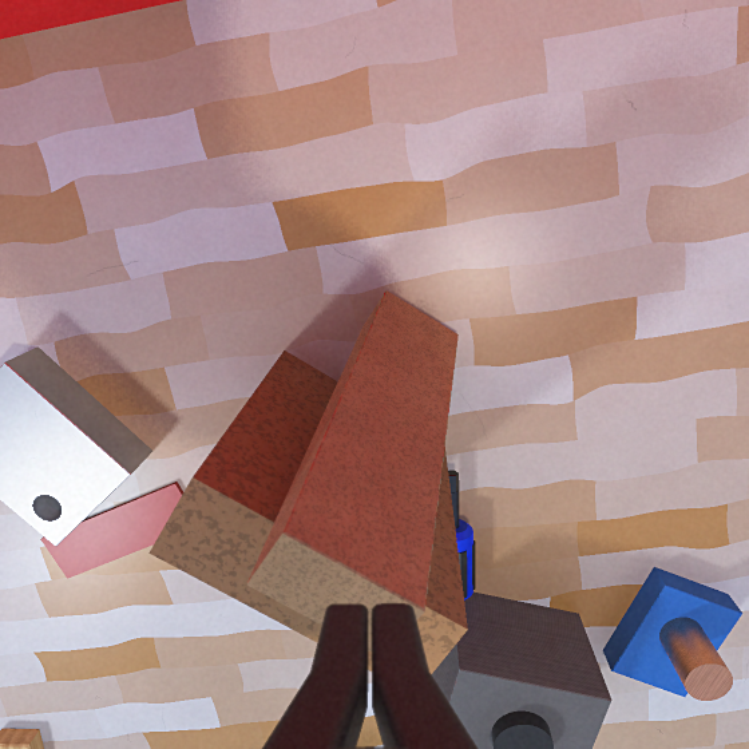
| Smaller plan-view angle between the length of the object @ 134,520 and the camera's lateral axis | 25 deg |
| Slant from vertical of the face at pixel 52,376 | 0 deg |
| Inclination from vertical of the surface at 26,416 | 90 deg |
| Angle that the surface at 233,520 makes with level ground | 0 deg |
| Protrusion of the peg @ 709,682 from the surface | 3.5cm |
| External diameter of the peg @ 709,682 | 2.4cm |
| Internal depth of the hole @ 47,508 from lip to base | 1.2cm |
